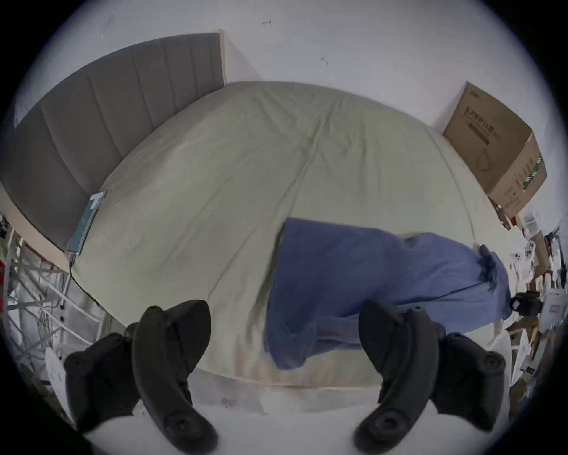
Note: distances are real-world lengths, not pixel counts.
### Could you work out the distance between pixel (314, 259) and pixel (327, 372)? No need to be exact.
0.14 m

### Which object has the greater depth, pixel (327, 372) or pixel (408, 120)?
Pixel (408, 120)

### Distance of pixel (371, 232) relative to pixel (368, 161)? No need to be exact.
0.19 m

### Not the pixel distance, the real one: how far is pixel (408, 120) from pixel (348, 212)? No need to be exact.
0.86 m

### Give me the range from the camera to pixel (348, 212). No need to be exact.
0.25 m

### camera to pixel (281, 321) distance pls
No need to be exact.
0.16 m

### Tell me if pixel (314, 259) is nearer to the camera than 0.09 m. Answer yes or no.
No

